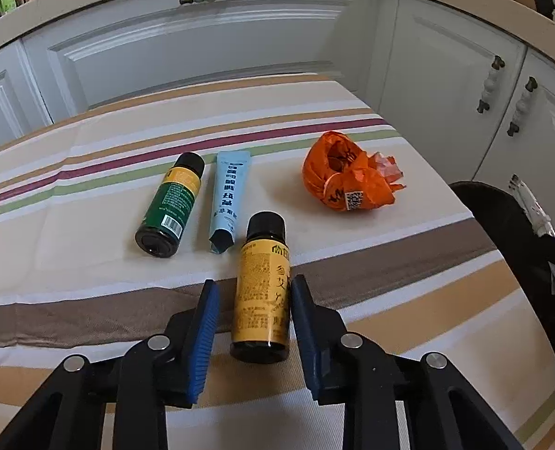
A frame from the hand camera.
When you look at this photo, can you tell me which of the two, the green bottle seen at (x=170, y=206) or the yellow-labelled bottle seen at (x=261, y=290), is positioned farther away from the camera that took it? green bottle
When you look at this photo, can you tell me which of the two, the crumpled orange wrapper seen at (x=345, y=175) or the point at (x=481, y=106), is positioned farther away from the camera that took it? point at (x=481, y=106)
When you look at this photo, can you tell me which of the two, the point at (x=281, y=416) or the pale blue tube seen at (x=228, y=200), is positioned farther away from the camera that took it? pale blue tube seen at (x=228, y=200)
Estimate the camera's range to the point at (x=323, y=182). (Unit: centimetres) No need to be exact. 16
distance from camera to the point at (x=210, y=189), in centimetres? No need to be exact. 18
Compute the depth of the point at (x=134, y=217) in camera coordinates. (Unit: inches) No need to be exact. 6
